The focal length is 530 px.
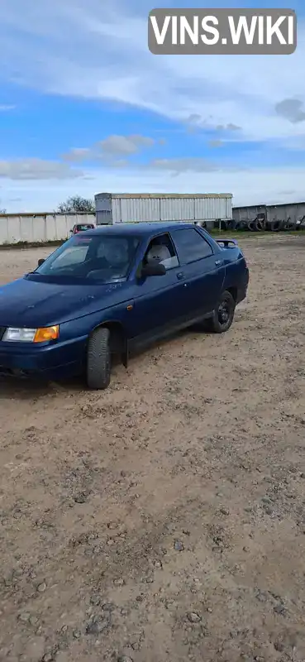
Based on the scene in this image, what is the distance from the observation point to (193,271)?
21.0 ft

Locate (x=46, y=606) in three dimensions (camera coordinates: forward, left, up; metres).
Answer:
(2.35, 0.47, -1.23)

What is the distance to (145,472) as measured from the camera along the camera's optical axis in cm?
351

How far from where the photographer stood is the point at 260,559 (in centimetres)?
264

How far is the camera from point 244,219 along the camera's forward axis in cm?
4775

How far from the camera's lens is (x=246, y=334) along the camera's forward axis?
23.5ft

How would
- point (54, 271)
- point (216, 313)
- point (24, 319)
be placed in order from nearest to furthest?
1. point (24, 319)
2. point (54, 271)
3. point (216, 313)

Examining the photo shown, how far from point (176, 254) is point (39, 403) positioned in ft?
8.39

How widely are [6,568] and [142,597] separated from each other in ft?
2.34

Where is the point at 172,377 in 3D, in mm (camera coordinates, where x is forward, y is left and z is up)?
(5453, -206, -485)

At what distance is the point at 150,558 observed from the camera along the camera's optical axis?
2.66 m

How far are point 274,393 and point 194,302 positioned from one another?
1.87 meters

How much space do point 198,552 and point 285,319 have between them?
18.7 feet

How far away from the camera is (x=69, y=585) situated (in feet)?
8.12

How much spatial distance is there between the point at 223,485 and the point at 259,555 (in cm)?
69

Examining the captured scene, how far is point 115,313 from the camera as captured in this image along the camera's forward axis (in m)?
5.05

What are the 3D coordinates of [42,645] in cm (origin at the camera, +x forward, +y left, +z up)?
(214, 45, -128)

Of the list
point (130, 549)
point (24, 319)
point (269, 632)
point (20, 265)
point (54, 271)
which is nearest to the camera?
point (269, 632)

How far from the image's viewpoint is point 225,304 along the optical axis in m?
7.22

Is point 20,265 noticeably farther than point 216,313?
Yes

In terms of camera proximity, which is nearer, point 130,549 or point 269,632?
point 269,632

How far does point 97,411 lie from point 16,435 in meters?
0.74

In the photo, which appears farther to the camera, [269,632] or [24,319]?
[24,319]
